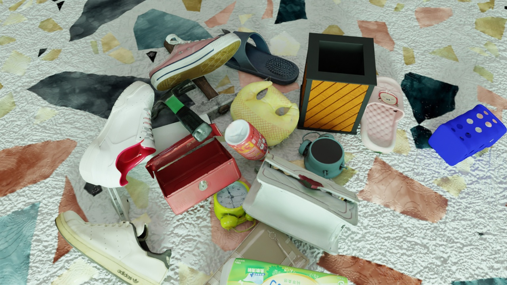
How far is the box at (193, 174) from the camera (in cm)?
73.6
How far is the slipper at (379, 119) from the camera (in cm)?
85.3
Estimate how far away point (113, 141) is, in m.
0.68
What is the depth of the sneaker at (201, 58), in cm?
88.4
